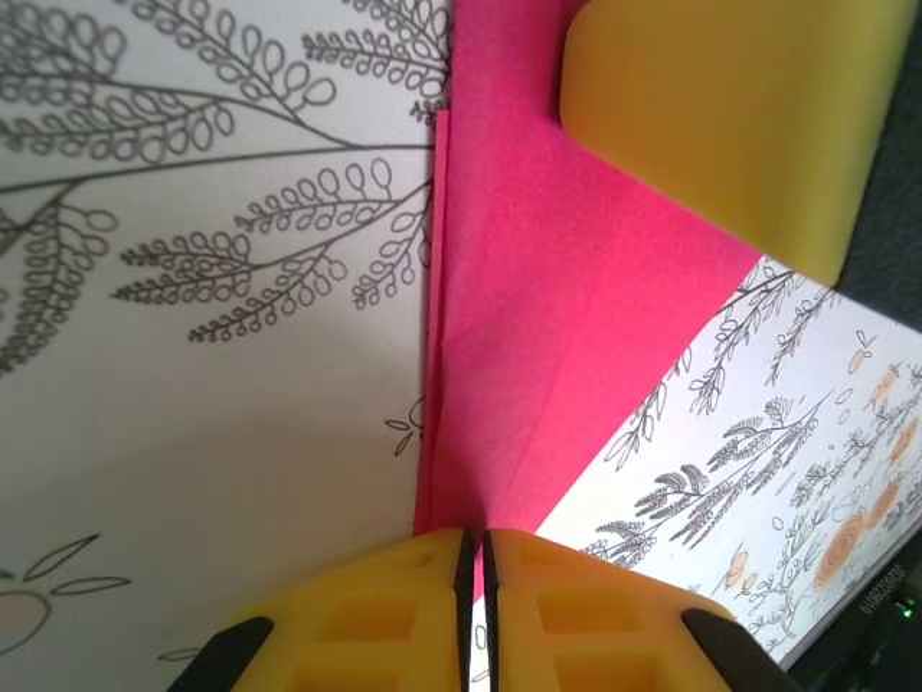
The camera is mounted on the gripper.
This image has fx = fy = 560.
Could you work out how far sideways the hand needs to shift to line up with the pink paper sheet near 578,284?
Answer:
1.6cm right, more or less.
What's the approach-axis offset to the pink paper sheet near 578,284 from the fingertips?
Answer:
1.4cm ahead.
wrist view, fingers at the pink paper sheet near 578,284, up or down?
Answer:
It's up.
